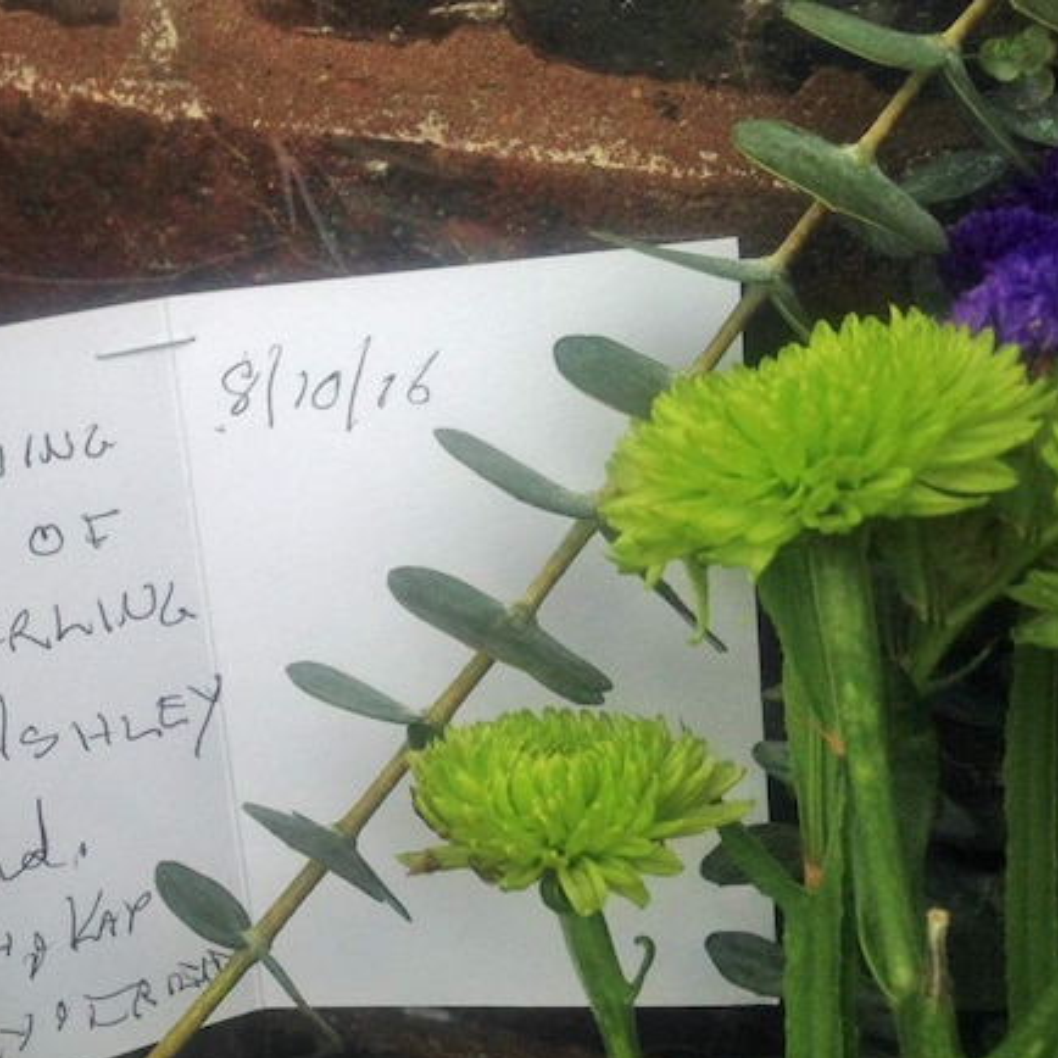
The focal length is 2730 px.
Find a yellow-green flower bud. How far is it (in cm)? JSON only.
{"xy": [569, 800], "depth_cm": 37.1}
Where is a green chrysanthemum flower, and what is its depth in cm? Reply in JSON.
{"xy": [817, 444], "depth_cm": 34.4}
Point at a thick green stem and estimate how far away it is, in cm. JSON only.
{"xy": [1042, 934], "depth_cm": 38.9}
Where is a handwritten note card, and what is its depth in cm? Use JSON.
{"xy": [162, 625], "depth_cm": 50.3}
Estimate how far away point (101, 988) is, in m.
0.52
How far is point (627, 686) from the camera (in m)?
0.49
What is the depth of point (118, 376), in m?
0.49
